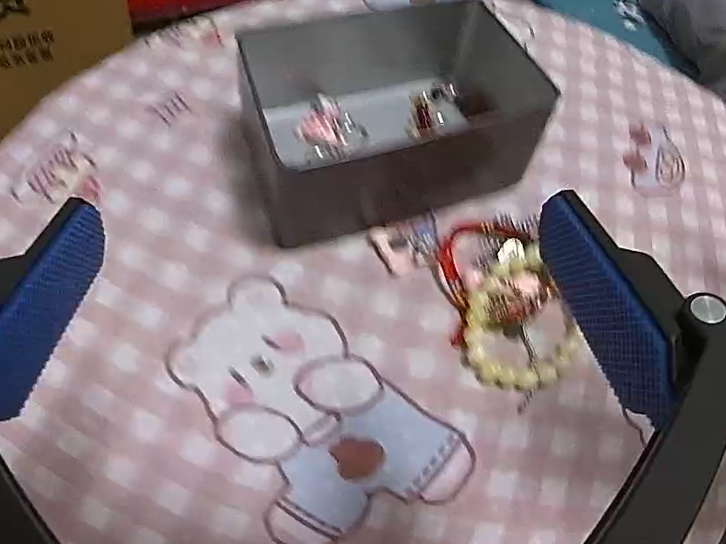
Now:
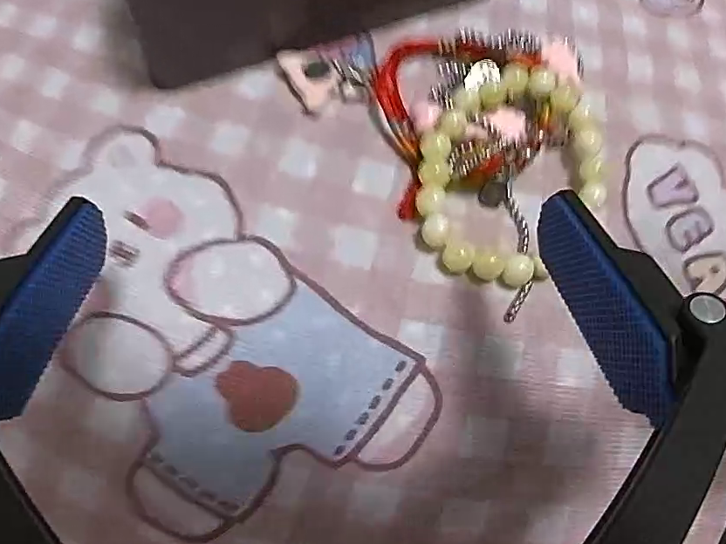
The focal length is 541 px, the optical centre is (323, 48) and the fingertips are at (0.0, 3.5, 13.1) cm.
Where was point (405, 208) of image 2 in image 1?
[456, 339]
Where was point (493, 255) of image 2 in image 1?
[512, 370]
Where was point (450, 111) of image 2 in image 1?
[488, 275]
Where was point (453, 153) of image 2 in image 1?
[489, 304]
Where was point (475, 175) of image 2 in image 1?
[502, 319]
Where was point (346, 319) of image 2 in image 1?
[416, 409]
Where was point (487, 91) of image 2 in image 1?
[514, 261]
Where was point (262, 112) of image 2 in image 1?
[357, 270]
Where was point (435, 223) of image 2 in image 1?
[476, 350]
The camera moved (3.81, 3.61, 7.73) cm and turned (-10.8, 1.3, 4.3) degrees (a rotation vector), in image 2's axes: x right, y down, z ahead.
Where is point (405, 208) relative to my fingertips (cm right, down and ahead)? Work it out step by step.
Match in image 1: (456, 339)
Lens distortion: too large to triangulate
Depth ~ 15.7 cm
Right of the camera ~ 2.5 cm
Down from the camera ~ 4.9 cm
Offset = (right, down, depth) - fingertips = (2.5, 4.9, 15.7) - (0.0, 3.5, 13.1) = (2.5, 1.4, 2.6) cm
Between the fingers? no
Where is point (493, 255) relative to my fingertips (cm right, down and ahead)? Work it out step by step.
Match in image 1: (512, 370)
Lens distortion: too large to triangulate
Depth ~ 14.1 cm
Right of the camera ~ 4.9 cm
Down from the camera ~ 5.9 cm
Offset = (right, down, depth) - fingertips = (4.9, 5.9, 14.1) - (0.0, 3.5, 13.1) = (4.9, 2.4, 1.0) cm
Between the fingers? no
